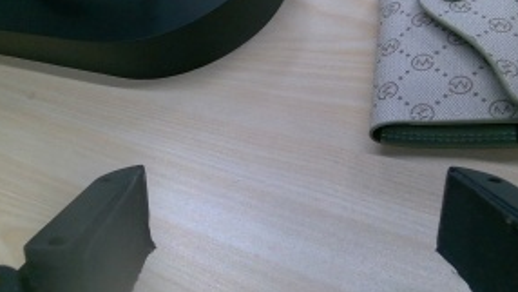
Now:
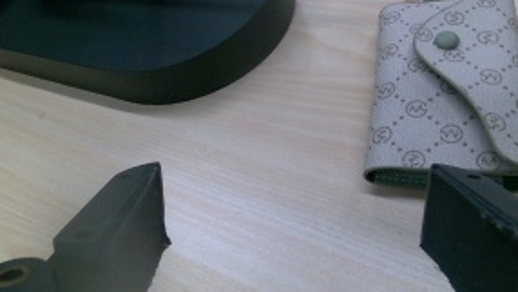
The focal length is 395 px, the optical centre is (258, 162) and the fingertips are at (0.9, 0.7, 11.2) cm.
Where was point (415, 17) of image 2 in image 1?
out of view
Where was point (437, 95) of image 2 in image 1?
[444, 48]
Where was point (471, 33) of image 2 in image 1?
out of view
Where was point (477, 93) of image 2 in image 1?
[486, 41]
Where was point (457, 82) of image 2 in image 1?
[464, 31]
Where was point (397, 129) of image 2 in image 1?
[403, 84]
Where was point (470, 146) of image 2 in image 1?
[481, 95]
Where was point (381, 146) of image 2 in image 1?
[387, 101]
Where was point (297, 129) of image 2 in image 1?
[298, 95]
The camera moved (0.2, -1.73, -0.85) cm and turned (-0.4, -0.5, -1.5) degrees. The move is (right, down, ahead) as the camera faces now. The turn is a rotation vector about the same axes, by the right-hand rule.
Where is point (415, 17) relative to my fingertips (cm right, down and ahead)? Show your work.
Same point in image 1: out of view, so can't triangulate
Depth: about 19.6 cm
Right of the camera: about 7.9 cm
Down from the camera: about -7.3 cm
Offset = (right, down, depth) - fingertips = (7.9, -7.3, 19.6) - (0.9, 0.7, 11.2) = (7.0, -8.0, 8.4) cm
Is that point where the fingertips would close? no
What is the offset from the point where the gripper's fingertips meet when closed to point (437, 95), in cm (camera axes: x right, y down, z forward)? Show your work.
Same point in image 1: (444, 48)
Lens distortion: small
Corrected for the turn = (444, 48) rotated by (0.4, 0.5, 1.5) degrees = (452, 50)
Disparity in y = 50 - 95 = -45 px
Pixels from centre = 50 - 162 = -112 px
Depth = (focal length * move down - pixels from centre * move ahead) / disparity = (395 * (-1.73) - (-112) * (-0.85)) / (-45) = (-683.35 - 95.2) / (-45) = -778.55 / (-45) = 17.3 cm
Right of the camera = (x - centre x) * depth / focal length = (437 - 258) * 17.3 / 395 = 7.8 cm
Down from the camera = (y - centre y) * depth / focal length = (95 - 162) * 17.3 / 395 = -2.9 cm
Offset = (right, down, depth) - fingertips = (7.8, -2.9, 17.3) - (0.9, 0.7, 11.2) = (6.9, -3.6, 6.1) cm
Is that point where the fingertips would close? no
